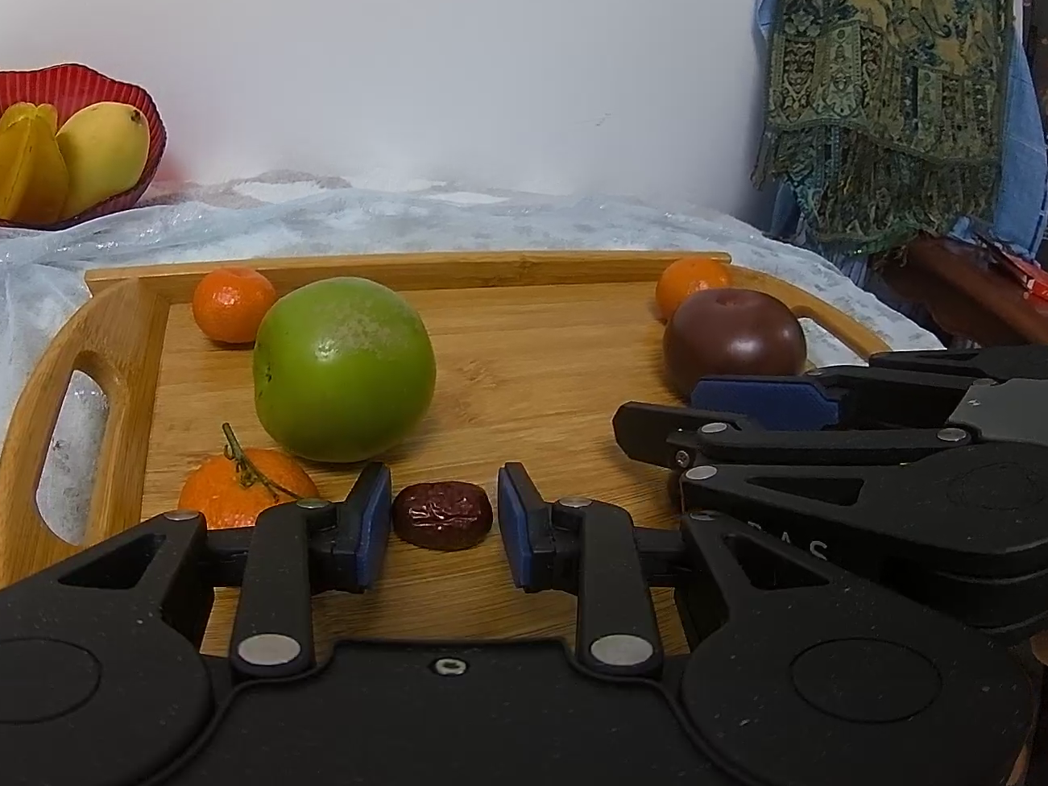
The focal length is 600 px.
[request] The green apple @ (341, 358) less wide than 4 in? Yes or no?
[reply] yes
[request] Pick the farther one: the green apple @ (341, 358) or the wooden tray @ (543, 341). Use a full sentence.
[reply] Given the green apple @ (341, 358) and the wooden tray @ (543, 341), the farther one from the lens is the wooden tray.
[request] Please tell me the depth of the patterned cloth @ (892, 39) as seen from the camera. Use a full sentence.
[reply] The z-distance from the camera to the patterned cloth @ (892, 39) is 0.562 m.
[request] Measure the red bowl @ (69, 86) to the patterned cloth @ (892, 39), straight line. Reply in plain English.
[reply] Straight-line distance, the red bowl @ (69, 86) to the patterned cloth @ (892, 39): 0.958 m.
